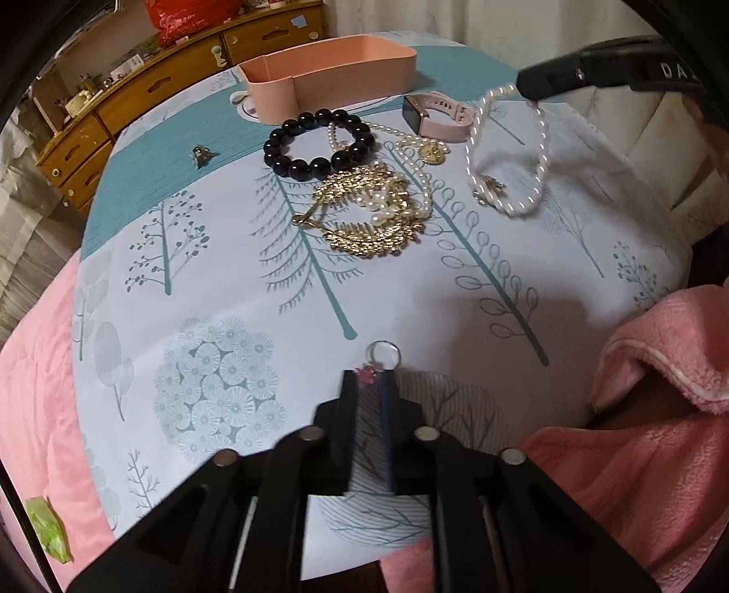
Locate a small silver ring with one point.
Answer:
[384, 354]

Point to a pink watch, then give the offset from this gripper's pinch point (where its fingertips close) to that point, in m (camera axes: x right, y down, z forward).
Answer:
(438, 114), offset (0.071, -0.218, 0.079)

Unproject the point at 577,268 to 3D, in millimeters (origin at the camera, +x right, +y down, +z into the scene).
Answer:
(145, -28, 148)

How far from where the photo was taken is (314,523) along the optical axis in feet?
0.348

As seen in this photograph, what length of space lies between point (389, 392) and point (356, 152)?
0.158 m

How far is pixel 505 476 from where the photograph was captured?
57 mm

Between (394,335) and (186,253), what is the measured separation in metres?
0.150

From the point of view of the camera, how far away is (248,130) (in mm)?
217

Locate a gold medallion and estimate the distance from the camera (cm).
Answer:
(432, 153), 18.1 cm

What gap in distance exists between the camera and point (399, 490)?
6.6 cm

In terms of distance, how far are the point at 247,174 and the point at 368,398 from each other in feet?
0.606

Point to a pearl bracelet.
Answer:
(506, 151)

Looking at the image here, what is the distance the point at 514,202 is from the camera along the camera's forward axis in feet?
0.550

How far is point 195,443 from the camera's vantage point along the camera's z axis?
4.80 inches

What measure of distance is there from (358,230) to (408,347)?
0.073 metres

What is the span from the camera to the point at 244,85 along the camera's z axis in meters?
0.272

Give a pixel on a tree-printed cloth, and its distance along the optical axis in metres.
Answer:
[219,283], 0.155 metres

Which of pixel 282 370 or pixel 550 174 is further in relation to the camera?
pixel 550 174

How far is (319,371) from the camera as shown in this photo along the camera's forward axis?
0.441 ft

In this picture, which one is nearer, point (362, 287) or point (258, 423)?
point (258, 423)

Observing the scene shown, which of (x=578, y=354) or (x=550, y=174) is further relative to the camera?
(x=550, y=174)

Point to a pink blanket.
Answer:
(645, 479)

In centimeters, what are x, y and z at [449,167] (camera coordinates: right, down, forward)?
(6.4, -10.5, 18.1)
